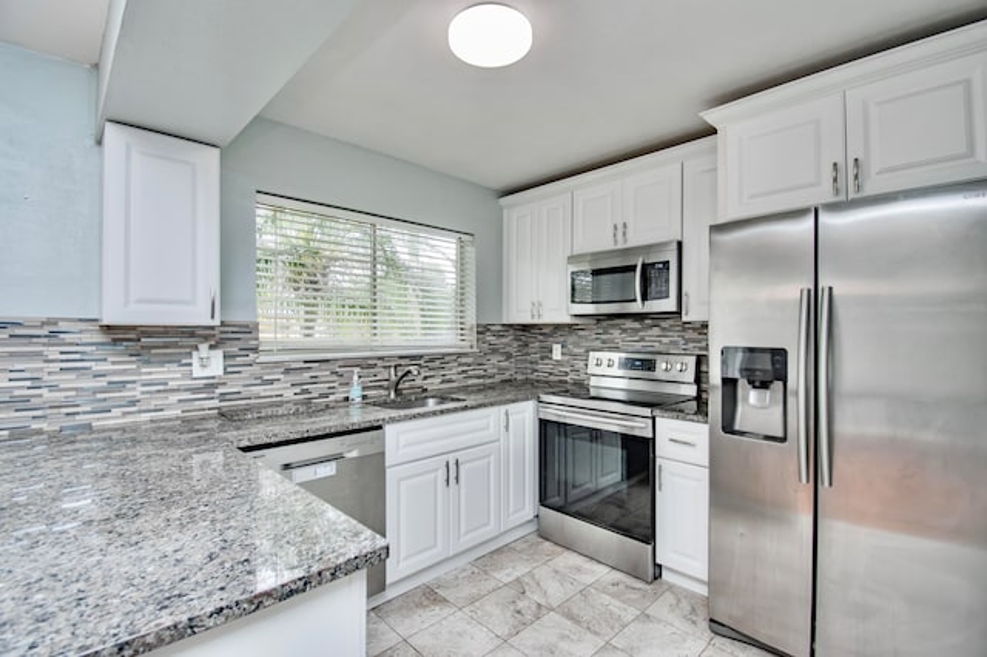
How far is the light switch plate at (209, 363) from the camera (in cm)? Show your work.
Opposite edges: (191, 363), (223, 363)
Physical size ≈ 15.3 cm
Size in the image = 223 − 191 = 32 px
Focal length ≈ 470 px
Distance from the camera = focal length × physical size ÷ size in the image = 470 × 15.3 ÷ 32 = 224.7 cm
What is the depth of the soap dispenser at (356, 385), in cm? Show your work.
Opposite edges: (356, 367), (356, 403)
Physical size ≈ 20.4 cm
Size in the image = 403 − 367 = 36 px
Distance from the camera = focal length × physical size ÷ size in the image = 470 × 20.4 ÷ 36 = 266.3 cm
